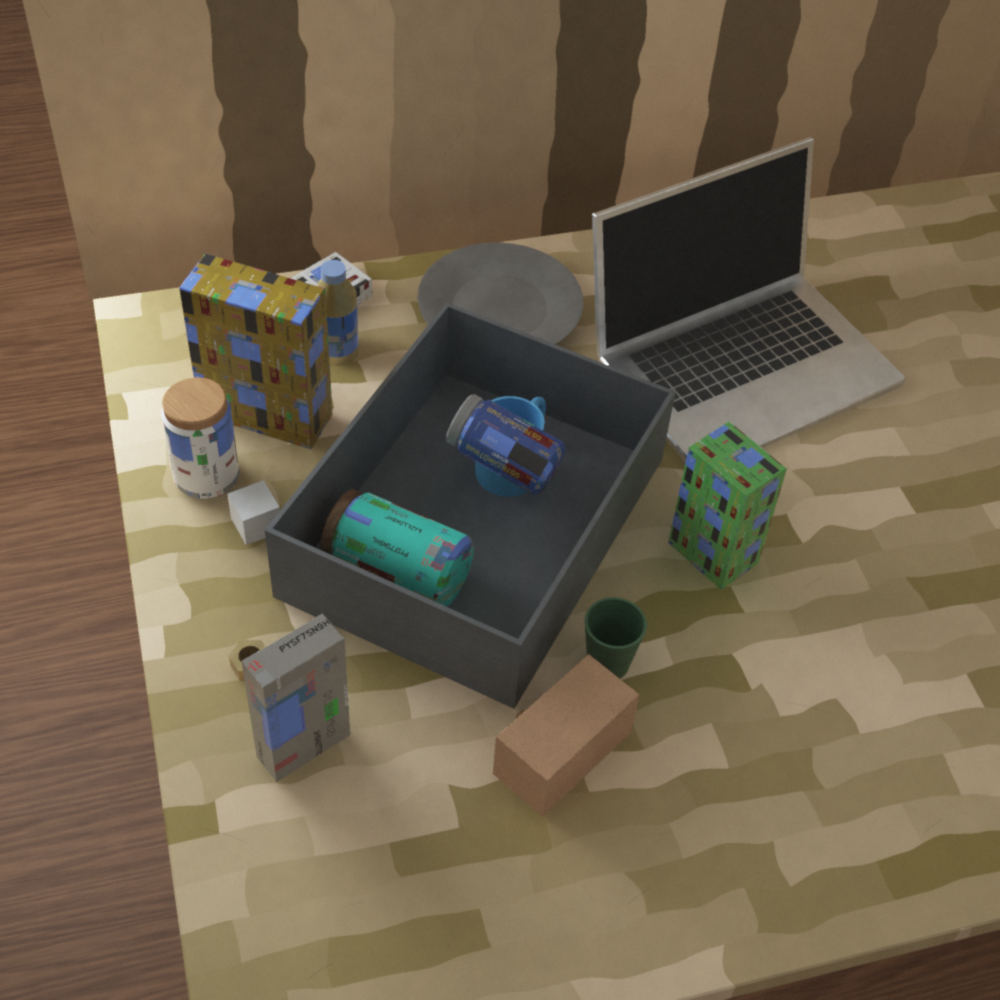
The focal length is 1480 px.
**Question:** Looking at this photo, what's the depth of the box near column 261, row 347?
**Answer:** 167 centimetres

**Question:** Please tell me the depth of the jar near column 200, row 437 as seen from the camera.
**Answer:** 164 centimetres

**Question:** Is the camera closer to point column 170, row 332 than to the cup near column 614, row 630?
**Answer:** no

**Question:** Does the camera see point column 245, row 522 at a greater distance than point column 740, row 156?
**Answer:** no

